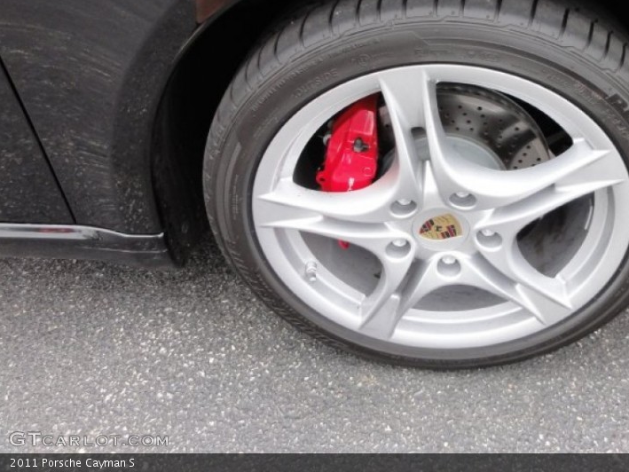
Operator: What is the distance between the camera and the red brake caliper?
A. 2.36 metres
B. 0.87 metres
C. 0.52 metres
D. 1.43 metres
Robot: D
